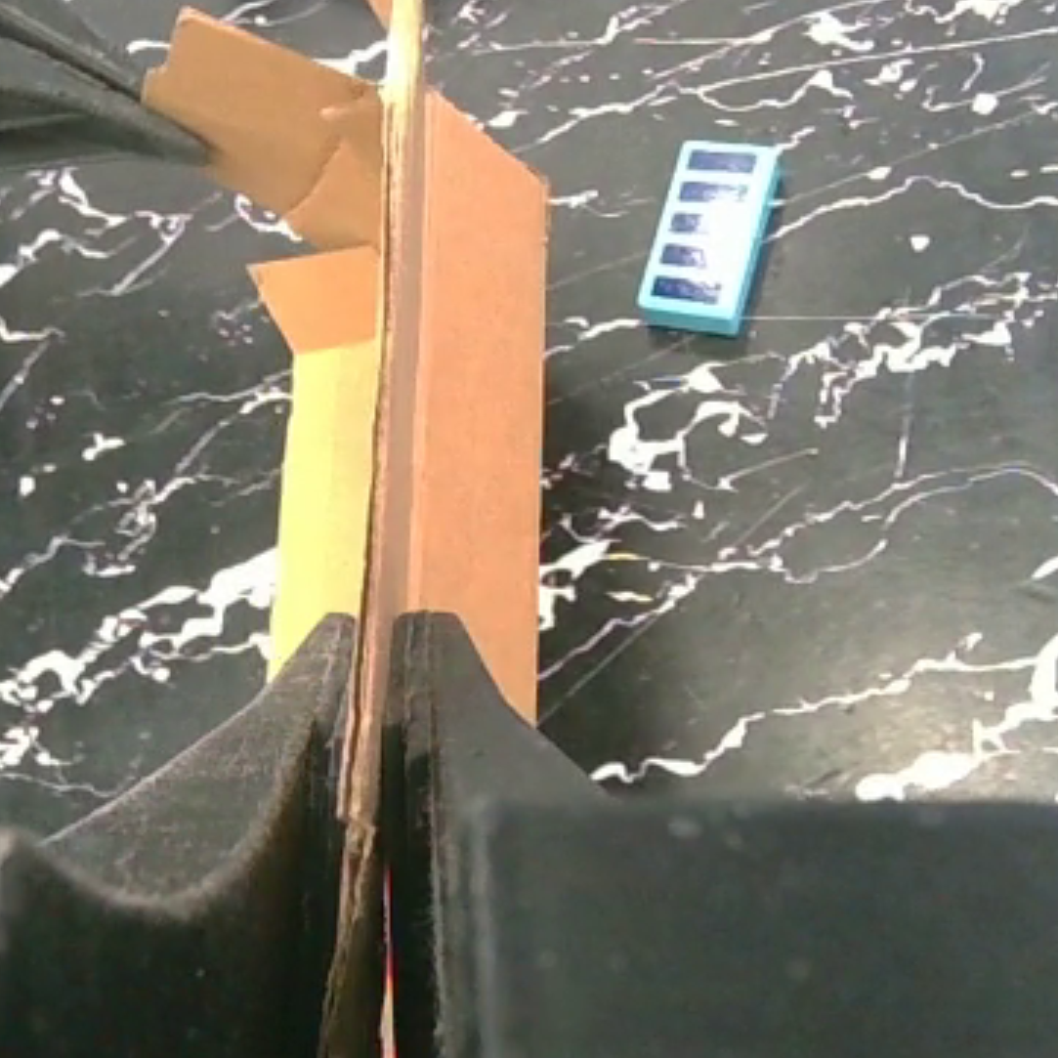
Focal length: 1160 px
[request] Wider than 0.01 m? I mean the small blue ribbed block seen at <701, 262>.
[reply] yes
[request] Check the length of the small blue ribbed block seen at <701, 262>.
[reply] ~6.0 cm
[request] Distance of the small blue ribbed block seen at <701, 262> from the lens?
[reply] ~34.4 cm
